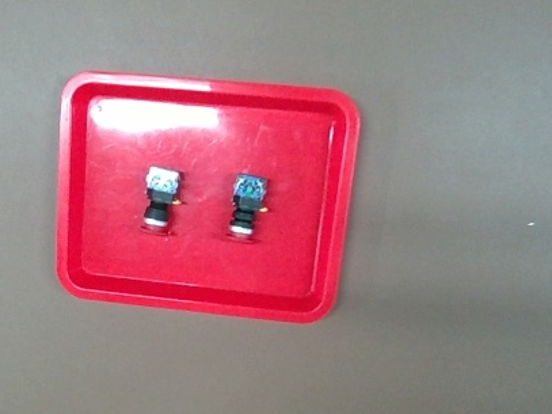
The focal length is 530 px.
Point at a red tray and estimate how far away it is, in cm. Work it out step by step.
Pixel: (212, 130)
Edge pixels: (59, 182), (348, 208)
Size in the image = √((348 − 59)² + (208 − 182)²) = 290 px
True size ≈ 33.1 cm
Distance = focal length × true size ÷ size in the image = 530 × 33.1 ÷ 290 = 60.5 cm
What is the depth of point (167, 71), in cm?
59.8
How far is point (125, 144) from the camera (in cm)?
62.0
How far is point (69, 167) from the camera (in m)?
0.604
